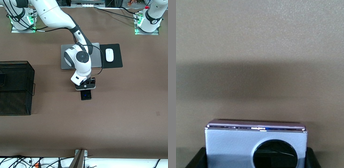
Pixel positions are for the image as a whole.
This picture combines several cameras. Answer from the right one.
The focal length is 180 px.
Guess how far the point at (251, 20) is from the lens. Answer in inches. about 4.9 in
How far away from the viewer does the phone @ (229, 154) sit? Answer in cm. about 13.2 cm
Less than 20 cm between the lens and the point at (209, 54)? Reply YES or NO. YES
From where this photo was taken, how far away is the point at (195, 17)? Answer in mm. about 127 mm
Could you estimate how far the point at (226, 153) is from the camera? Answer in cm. about 13.2 cm
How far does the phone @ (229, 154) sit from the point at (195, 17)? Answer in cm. about 10.0 cm
